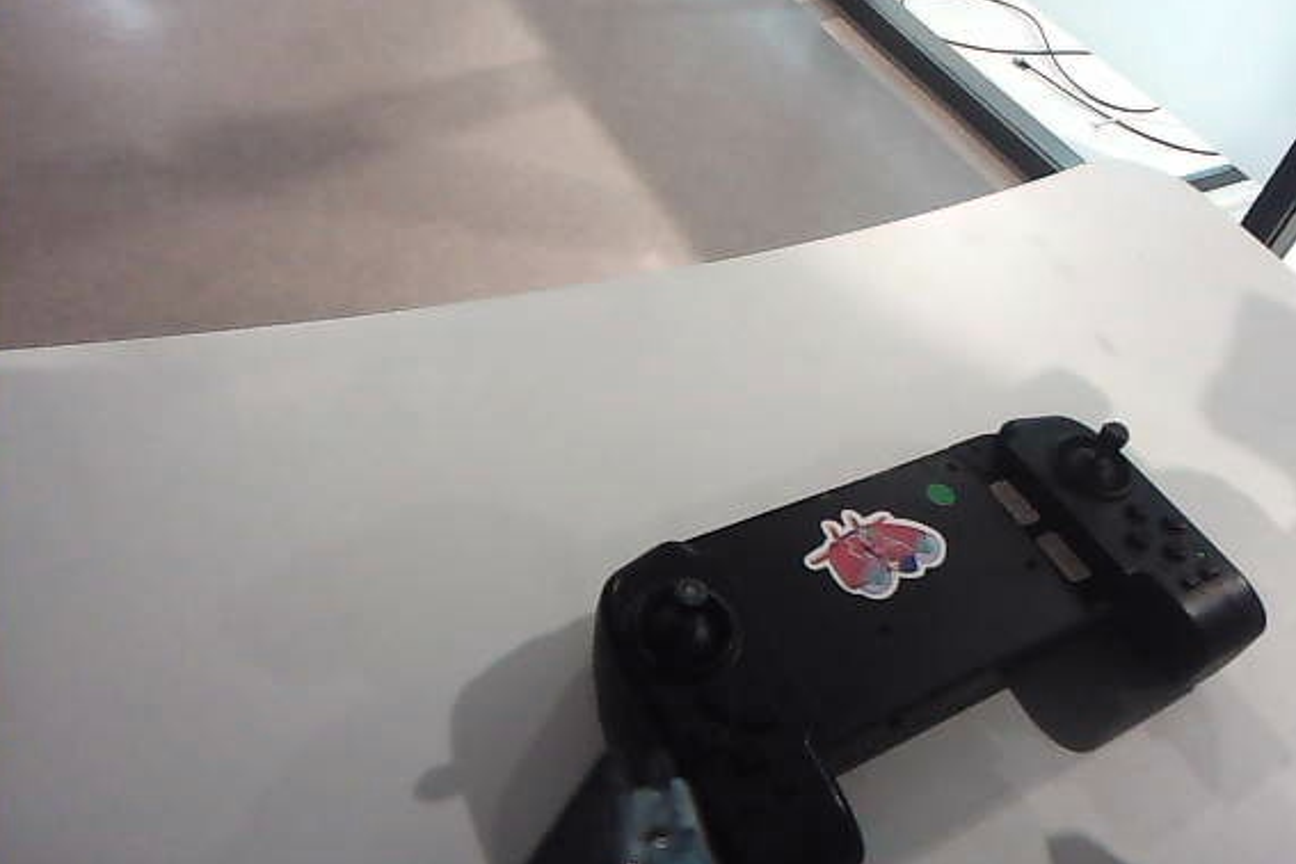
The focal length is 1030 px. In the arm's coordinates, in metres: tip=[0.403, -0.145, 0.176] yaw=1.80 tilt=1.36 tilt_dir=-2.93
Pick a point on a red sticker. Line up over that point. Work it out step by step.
Red sticker: at (872, 552)
Where the gripper would land: below the picture
Gap right in the picture: about 0.078 m
Gap up in the picture: about 0.180 m
Picture right, in the arm's axes = (cos(yaw), sin(yaw)) = (cos(1.80), sin(1.80)) = (-0.227, 0.974)
Picture up, in the arm's axes = (-sin(yaw), cos(yaw)) = (-0.974, -0.227)
Move = gap right * picture right + gap up * picture up = 0.078 * (-0.227, 0.974) + 0.180 * (-0.974, -0.227) = (-0.193, 0.035) m
Goal = tip + move = (0.403, -0.145) + (-0.193, 0.035) = (0.210, -0.110) m
Length of the move = sqrt((-0.193)^2 + 0.035^2) = 0.196 m
Lined up before the move (within 0.02 m)? 0.196 >= 0.02, so no
